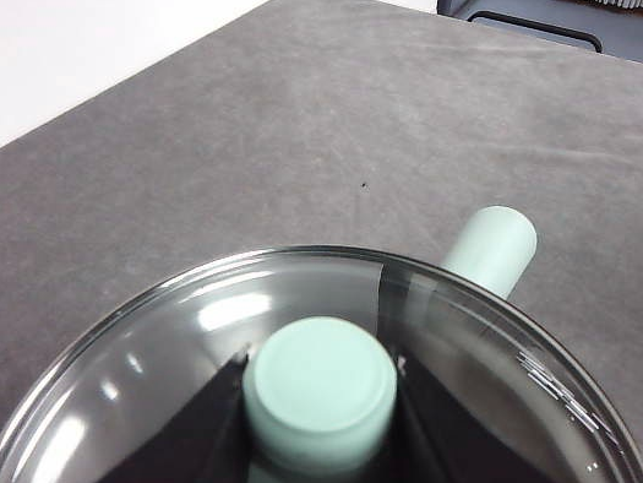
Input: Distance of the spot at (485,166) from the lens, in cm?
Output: 48.1
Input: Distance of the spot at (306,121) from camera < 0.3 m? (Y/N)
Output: N.
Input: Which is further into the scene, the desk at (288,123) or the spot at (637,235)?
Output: desk at (288,123)
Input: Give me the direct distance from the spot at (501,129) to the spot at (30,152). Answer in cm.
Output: 42.1
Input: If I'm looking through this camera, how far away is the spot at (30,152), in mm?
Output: 473
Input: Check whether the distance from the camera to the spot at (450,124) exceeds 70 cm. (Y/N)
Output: N.
